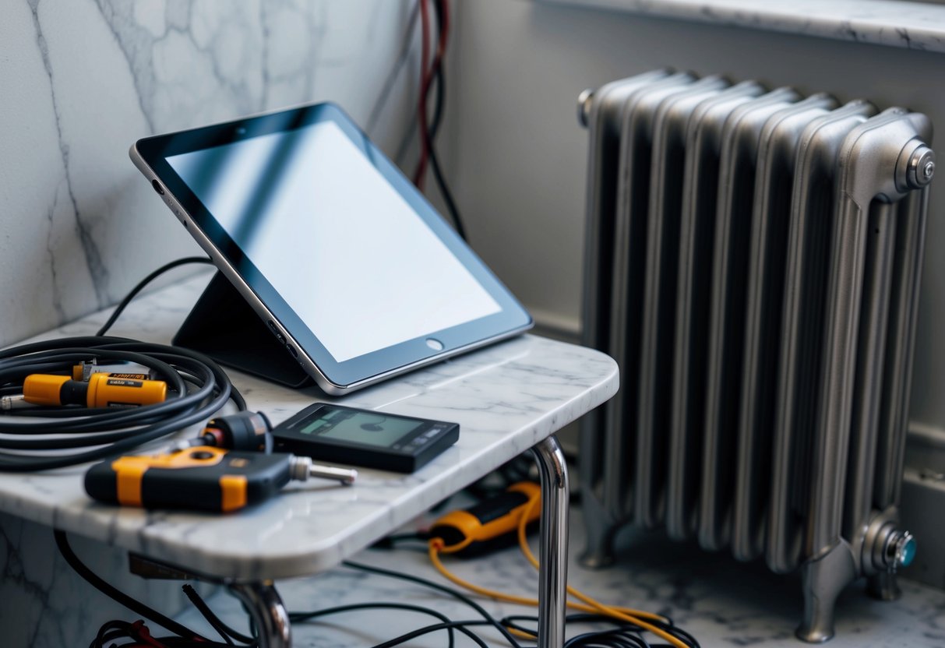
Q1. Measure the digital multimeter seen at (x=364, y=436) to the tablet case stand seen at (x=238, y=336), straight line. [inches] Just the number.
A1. 7.2

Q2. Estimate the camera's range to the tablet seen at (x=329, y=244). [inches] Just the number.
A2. 44.9

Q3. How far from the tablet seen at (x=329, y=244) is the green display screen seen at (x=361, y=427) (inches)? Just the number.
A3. 7.5

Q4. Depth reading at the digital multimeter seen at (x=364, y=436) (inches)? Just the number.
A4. 38.4

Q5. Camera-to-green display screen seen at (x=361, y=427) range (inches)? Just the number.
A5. 39.0

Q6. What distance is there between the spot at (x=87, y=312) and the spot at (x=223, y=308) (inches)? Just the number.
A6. 5.6

